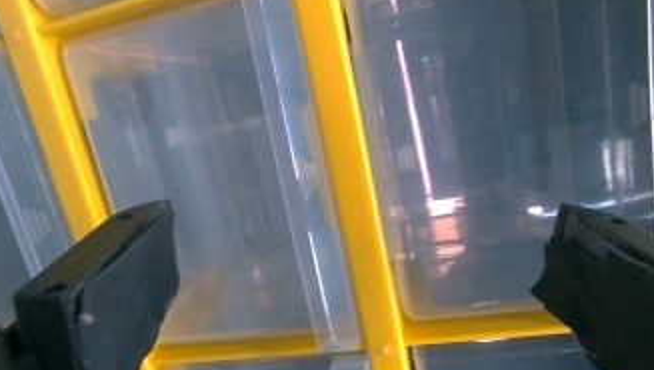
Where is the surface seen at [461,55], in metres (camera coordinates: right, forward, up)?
(0.038, 0.126, 0.037)

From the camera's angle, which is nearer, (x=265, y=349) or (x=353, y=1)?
(x=353, y=1)

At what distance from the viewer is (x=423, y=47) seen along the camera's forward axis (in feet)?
0.414

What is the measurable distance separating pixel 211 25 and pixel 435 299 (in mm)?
110

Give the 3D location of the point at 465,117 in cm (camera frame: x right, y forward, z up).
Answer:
(4.0, 12.9, 2.0)

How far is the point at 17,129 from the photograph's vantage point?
0.141m

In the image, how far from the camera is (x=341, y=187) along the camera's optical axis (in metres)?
0.129

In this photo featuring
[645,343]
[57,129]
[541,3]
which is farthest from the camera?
[57,129]

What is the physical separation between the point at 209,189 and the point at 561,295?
10.5 cm

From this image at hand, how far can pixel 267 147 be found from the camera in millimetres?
136

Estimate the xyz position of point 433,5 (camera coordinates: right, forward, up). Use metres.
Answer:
(0.030, 0.123, 0.050)

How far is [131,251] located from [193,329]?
0.090 metres

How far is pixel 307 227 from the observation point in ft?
0.425

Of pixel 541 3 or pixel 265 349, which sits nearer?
pixel 541 3

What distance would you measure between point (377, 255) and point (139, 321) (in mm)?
74

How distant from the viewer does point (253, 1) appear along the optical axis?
4.69 inches

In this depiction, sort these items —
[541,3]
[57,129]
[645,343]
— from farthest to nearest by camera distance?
[57,129] > [541,3] > [645,343]

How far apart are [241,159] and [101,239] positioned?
6.5 centimetres

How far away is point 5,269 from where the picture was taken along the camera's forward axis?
0.166 meters

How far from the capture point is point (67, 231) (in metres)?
0.148

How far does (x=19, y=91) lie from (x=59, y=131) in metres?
0.018

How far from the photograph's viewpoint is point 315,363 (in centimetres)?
14.8

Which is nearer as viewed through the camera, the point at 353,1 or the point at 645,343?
the point at 645,343
